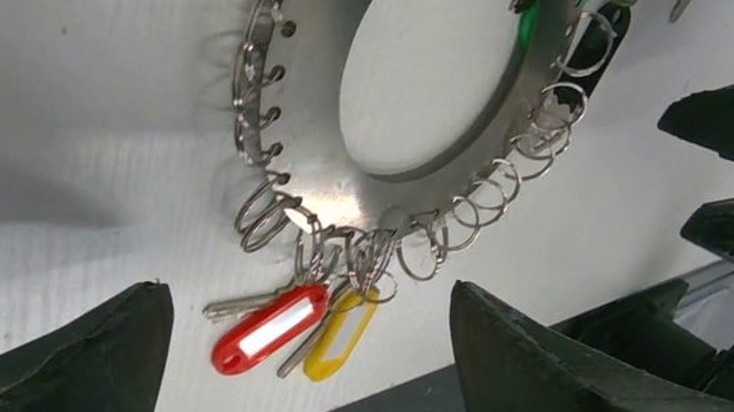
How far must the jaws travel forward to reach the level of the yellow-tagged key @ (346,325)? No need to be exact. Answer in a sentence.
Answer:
The remaining forward travel before the fingers are even with the yellow-tagged key @ (346,325) is 0.03 m.
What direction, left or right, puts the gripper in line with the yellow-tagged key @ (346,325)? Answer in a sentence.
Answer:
The side of the gripper that the yellow-tagged key @ (346,325) is on is the right.
